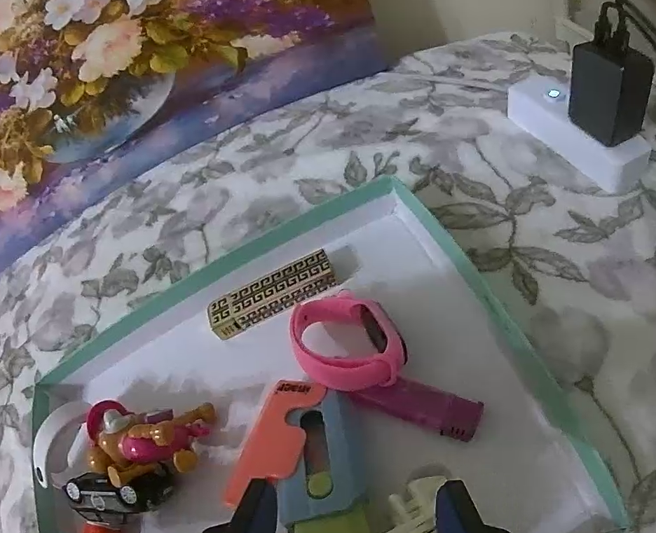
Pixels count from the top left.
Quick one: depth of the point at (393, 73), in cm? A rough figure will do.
approximately 41 cm
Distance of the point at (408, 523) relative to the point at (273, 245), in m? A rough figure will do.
approximately 0.18 m
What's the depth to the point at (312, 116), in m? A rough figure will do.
approximately 0.39 m
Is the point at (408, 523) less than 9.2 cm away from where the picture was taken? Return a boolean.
false
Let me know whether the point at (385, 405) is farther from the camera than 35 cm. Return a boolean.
false
